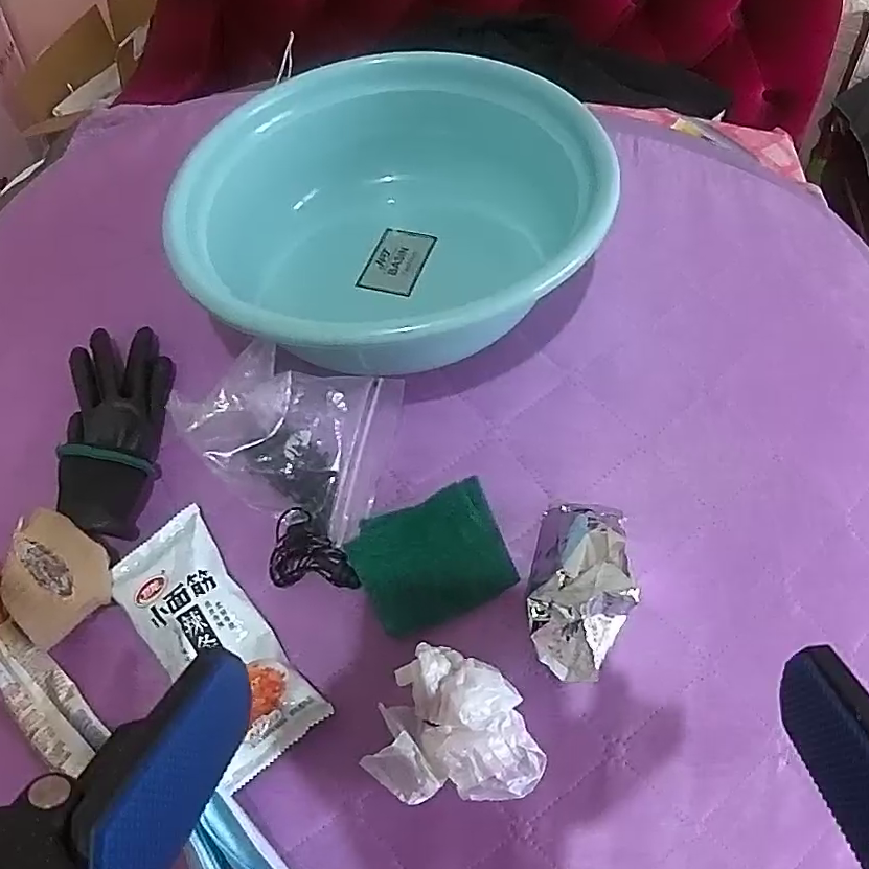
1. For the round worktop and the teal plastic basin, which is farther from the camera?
The teal plastic basin
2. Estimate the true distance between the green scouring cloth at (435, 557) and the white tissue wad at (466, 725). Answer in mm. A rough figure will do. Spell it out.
Ninety-four millimetres
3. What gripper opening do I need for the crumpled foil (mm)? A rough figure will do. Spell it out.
Fifty millimetres
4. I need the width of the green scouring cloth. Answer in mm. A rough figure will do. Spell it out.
Seventy-five millimetres
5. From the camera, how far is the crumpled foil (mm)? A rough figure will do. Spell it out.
Two hundred seventy-eight millimetres
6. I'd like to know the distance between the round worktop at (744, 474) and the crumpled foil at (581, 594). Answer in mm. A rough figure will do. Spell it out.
One hundred forty-one millimetres
